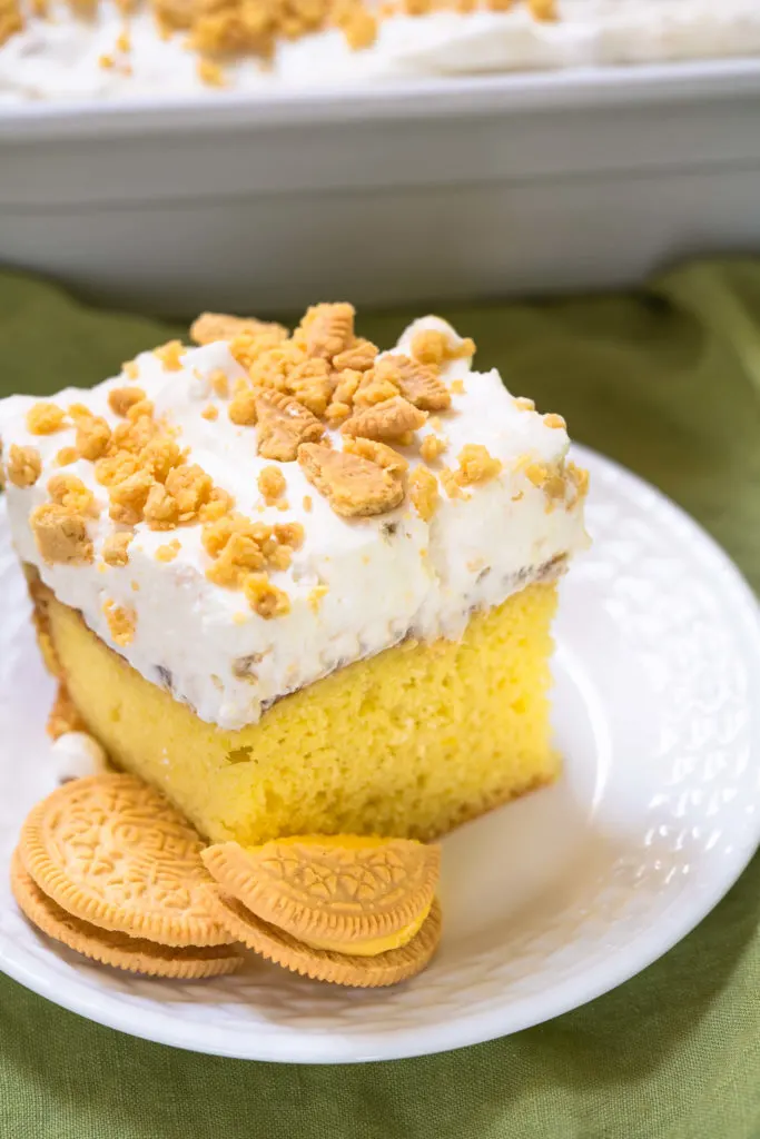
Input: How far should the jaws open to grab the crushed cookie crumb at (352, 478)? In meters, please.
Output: 0.021 m
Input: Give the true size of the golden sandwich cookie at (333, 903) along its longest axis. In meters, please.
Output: 0.041 m
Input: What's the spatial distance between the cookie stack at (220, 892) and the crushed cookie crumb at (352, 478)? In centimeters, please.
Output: 8.2 cm
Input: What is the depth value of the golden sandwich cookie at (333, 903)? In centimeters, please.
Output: 35.9 cm
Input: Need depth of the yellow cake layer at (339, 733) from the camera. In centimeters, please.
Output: 38.3 cm
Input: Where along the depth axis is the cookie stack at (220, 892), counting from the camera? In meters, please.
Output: 0.360 m
